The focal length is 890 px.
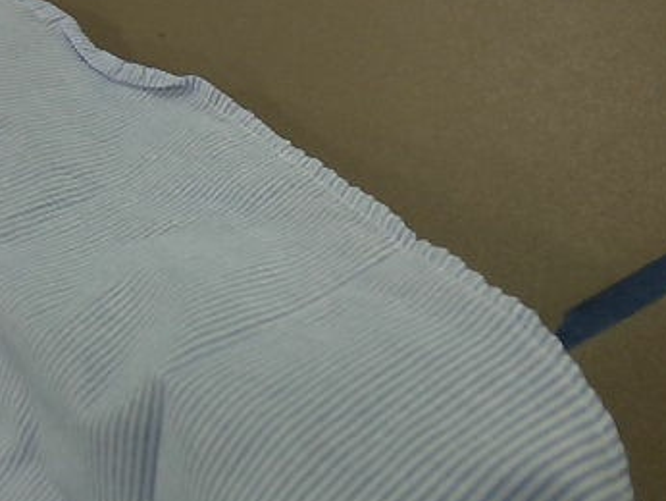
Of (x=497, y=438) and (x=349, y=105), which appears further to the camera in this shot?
(x=349, y=105)

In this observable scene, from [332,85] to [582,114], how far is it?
3.35 inches

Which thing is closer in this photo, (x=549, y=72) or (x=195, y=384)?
(x=195, y=384)

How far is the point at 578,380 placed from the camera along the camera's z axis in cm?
17.4

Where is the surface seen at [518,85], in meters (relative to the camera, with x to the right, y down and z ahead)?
(0.058, -0.051, 0.279)

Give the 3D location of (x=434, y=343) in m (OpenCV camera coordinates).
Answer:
(0.021, 0.020, 0.186)

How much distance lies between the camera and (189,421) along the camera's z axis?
198mm

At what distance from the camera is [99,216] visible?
0.884 feet

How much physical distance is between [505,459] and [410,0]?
193 mm

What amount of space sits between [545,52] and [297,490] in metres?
0.170

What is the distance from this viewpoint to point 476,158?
27.3cm

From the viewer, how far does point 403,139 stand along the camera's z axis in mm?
286

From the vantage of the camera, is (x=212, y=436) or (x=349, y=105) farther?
(x=349, y=105)

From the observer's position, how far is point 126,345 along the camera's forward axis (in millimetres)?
226

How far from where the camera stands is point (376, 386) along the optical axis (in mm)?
180

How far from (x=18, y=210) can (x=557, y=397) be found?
0.185 meters

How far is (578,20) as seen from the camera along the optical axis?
283 millimetres

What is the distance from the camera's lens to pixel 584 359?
23.4 cm

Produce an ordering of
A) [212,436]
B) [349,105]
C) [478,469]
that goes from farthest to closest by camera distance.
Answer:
[349,105] → [212,436] → [478,469]

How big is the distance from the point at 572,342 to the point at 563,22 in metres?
0.107

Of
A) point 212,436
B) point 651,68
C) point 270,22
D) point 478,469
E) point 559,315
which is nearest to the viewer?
point 478,469

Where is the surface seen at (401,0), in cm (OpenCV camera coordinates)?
(2.3, -8.6, 31.2)

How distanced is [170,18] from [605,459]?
9.93 inches
